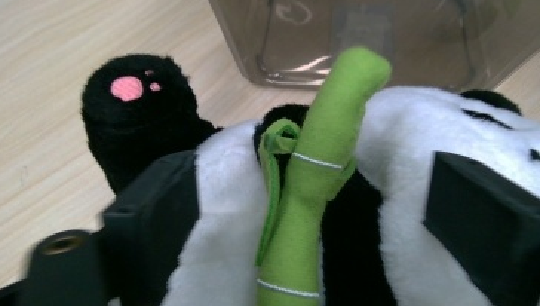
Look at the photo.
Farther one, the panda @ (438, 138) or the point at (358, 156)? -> the point at (358, 156)
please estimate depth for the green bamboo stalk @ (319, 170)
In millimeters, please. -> 99 mm
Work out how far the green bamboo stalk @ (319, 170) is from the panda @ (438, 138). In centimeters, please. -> 3.8 cm
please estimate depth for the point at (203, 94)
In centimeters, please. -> 26.3 cm
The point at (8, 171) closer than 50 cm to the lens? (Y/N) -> Y
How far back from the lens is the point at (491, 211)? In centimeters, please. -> 6.7 cm
